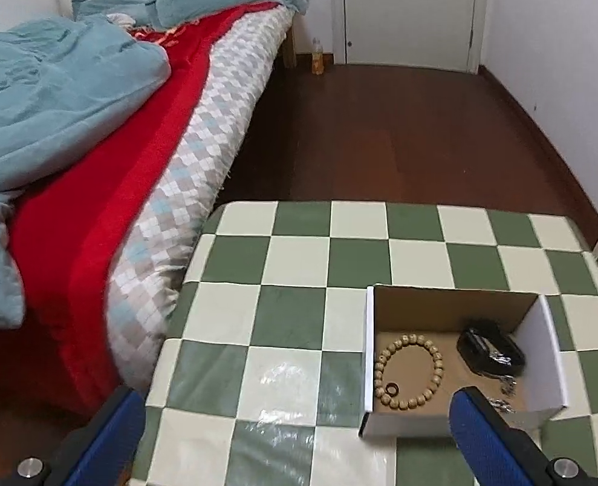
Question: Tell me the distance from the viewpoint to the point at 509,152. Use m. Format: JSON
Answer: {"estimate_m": 1.42}

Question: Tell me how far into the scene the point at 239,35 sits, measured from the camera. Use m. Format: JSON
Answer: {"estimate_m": 1.16}

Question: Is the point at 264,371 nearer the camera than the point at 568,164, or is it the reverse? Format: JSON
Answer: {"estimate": "point at 264,371"}

